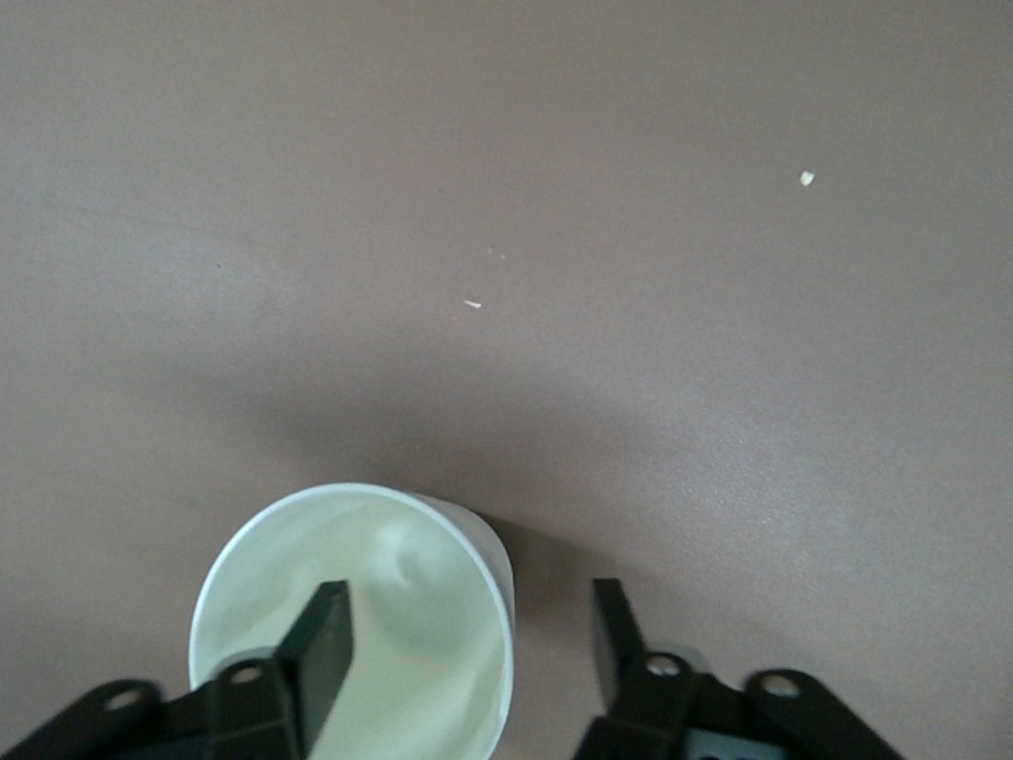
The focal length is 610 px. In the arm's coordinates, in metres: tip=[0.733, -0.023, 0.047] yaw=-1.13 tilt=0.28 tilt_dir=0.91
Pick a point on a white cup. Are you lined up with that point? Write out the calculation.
White cup: pixel (428, 689)
Going straight down, the gripper lands at: (494, 576)
Gap right in the picture ≈ -0.019 m
Gap up in the picture ≈ -0.032 m
Picture right, in the arm's axes = (cos(yaw), sin(yaw)) = (cos(-1.13), sin(-1.13)) = (0.427, -0.904)
Picture up, in the arm's axes = (-sin(yaw), cos(yaw)) = (0.904, 0.427)
Move = gap right · picture right + gap up · picture up = -0.019 · (0.427, -0.904) + (-0.032) · (0.904, 0.427) = (-0.037, 0.004) m
Goal = tip + move = (0.733, -0.023) + (-0.037, 0.004) = (0.696, -0.019) m
Length of the move = √((-0.037)² + 0.004²) = 0.037 m
Lined up (within 0.02 m)? 0.037 ≥ 0.02, so no
